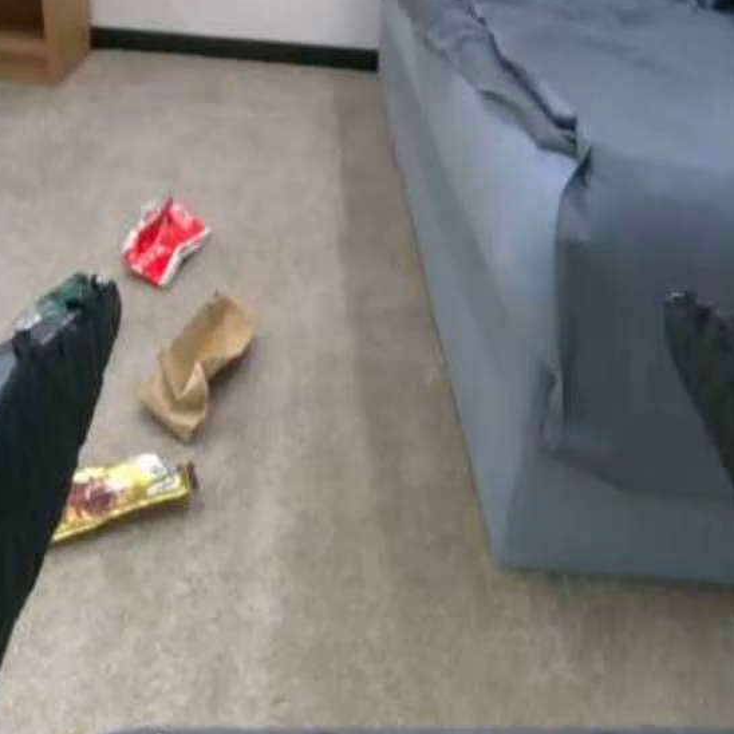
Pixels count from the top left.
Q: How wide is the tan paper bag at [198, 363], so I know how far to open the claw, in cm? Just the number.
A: 6.6
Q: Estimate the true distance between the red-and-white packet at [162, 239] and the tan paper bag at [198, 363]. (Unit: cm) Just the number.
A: 31.9
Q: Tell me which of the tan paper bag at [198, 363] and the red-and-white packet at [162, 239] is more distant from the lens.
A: red-and-white packet
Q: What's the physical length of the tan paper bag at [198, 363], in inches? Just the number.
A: 6.4
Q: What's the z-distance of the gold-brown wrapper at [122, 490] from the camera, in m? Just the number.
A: 0.628
